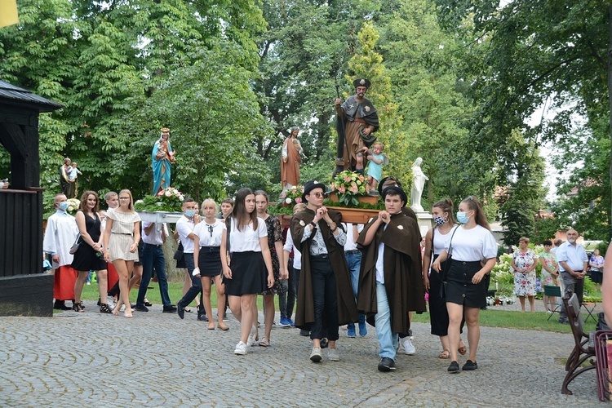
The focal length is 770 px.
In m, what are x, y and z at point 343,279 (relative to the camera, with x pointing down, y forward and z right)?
(0.88, 8.95, 0.43)

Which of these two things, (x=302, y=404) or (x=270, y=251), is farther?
(x=270, y=251)

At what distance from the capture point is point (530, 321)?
51.1ft

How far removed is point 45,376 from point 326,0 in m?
42.3

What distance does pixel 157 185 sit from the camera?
2086cm

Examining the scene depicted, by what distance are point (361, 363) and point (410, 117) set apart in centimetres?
3626

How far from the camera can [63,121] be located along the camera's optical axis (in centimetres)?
3058

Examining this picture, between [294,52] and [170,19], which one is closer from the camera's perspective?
[170,19]

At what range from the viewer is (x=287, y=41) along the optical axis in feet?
145

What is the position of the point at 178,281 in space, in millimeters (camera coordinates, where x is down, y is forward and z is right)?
(2585, 25734, -4282)

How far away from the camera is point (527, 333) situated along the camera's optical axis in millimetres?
13359

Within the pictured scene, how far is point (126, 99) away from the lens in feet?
93.9

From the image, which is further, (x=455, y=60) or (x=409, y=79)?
(x=409, y=79)

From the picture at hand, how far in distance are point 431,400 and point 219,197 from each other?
25.9m

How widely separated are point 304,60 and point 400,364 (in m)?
36.6

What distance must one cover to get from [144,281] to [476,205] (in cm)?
698

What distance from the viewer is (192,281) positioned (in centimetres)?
1233

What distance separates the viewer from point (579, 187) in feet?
118

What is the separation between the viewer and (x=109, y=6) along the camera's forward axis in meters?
33.0

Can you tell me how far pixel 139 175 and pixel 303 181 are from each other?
37.7 feet

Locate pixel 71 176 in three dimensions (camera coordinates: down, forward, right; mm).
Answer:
(-875, 24578, -7513)

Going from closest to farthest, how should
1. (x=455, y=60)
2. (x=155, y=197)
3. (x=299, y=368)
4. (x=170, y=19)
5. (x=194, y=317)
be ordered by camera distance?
(x=299, y=368) < (x=194, y=317) < (x=155, y=197) < (x=455, y=60) < (x=170, y=19)

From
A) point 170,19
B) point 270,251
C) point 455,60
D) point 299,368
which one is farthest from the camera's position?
point 170,19
